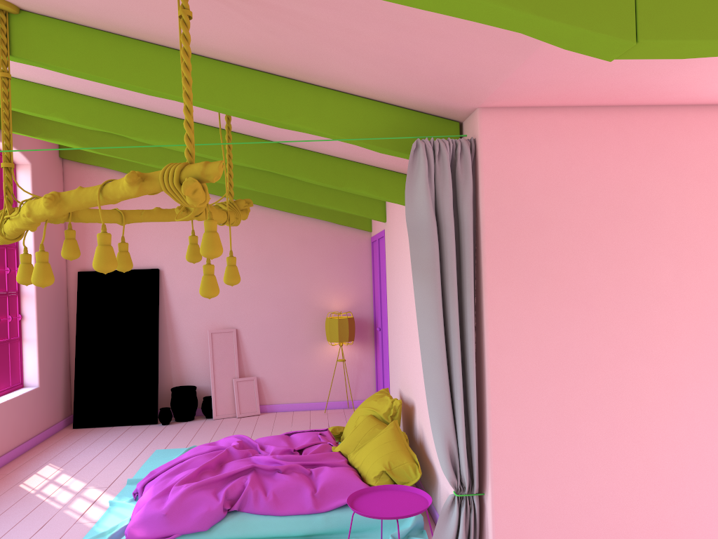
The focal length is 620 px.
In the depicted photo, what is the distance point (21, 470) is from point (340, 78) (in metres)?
5.88

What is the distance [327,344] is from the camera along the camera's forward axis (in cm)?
939

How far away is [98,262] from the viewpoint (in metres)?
2.64

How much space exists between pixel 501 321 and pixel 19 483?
18.1 feet

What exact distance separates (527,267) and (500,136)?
0.74m

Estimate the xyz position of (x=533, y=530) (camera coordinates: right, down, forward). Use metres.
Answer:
(0.97, 1.41, 3.46)

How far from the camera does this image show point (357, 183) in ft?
18.8

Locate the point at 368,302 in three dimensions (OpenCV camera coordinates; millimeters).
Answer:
(144, 386, 9436)

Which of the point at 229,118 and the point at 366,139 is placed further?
the point at 229,118

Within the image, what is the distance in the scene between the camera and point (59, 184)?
892 centimetres

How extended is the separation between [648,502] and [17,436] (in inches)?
273

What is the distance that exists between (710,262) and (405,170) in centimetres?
275

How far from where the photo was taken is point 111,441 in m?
7.91

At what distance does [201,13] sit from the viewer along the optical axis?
9.81ft

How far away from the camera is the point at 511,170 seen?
3444 mm

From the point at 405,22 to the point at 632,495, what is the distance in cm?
281

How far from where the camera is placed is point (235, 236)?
9.28m

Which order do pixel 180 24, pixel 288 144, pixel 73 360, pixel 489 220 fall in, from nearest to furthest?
pixel 180 24 < pixel 489 220 < pixel 288 144 < pixel 73 360

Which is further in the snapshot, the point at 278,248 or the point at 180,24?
the point at 278,248

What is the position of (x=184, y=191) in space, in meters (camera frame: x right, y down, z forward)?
(-0.68, -0.33, 2.41)

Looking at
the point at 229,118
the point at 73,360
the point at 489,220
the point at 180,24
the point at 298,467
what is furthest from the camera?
the point at 73,360

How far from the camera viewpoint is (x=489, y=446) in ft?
11.3

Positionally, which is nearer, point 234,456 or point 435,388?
point 435,388
